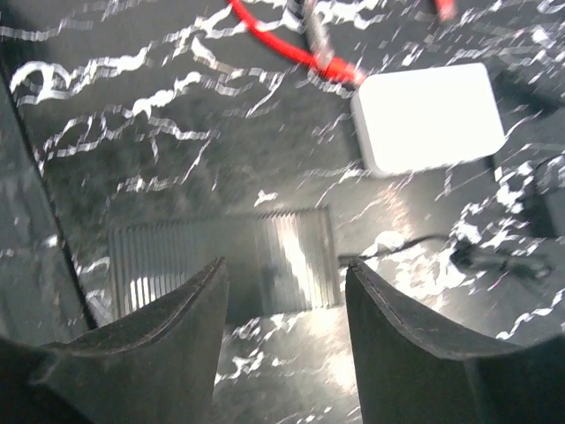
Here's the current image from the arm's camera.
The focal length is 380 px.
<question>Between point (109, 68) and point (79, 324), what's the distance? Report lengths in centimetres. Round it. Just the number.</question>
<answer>18</answer>
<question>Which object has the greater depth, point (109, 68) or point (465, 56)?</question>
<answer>point (465, 56)</answer>
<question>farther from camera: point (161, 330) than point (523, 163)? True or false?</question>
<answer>false</answer>
